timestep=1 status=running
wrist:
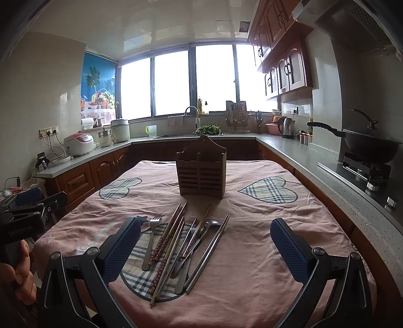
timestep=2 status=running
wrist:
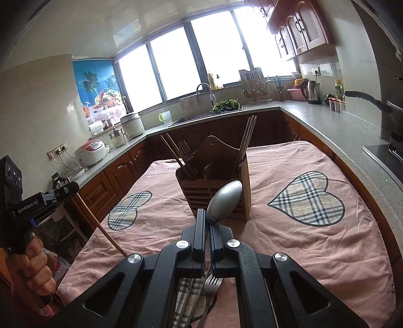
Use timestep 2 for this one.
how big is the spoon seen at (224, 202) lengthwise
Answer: It measures roughly 4.0 cm.
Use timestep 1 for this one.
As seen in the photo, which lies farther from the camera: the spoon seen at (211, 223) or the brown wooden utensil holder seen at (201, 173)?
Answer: It's the brown wooden utensil holder.
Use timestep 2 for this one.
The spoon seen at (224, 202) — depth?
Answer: I'd say 10.6 cm.
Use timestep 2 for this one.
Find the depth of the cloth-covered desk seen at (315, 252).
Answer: About 20.1 cm from the camera.
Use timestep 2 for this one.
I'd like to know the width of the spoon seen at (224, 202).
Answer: I'd put it at 1.8 cm.
